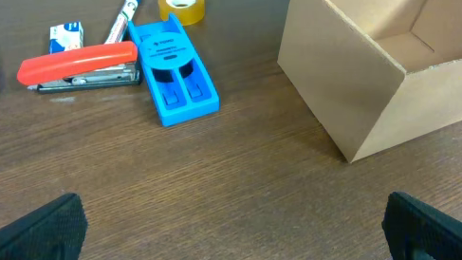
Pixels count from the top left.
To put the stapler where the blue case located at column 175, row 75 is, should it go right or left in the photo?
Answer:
Right.
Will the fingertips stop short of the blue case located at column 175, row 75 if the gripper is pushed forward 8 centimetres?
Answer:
Yes.
